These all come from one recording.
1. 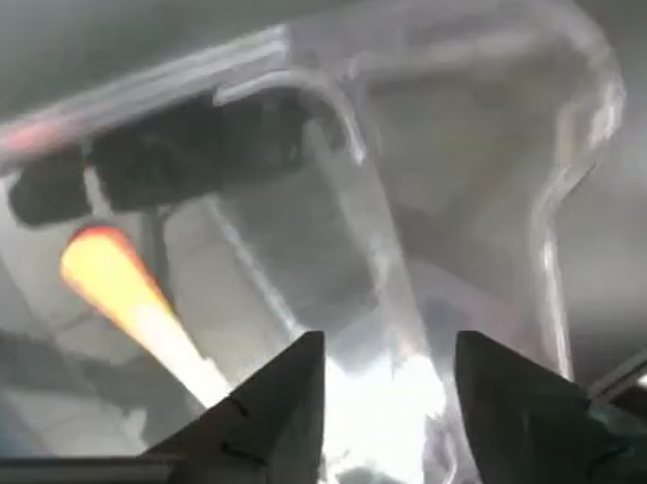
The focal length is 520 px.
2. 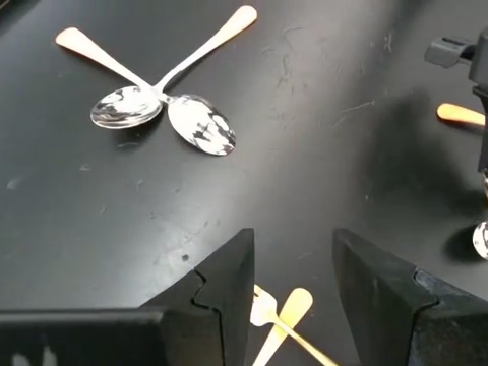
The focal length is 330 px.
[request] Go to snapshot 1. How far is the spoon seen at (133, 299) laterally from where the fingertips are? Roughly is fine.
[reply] Probably 0.09 m left.
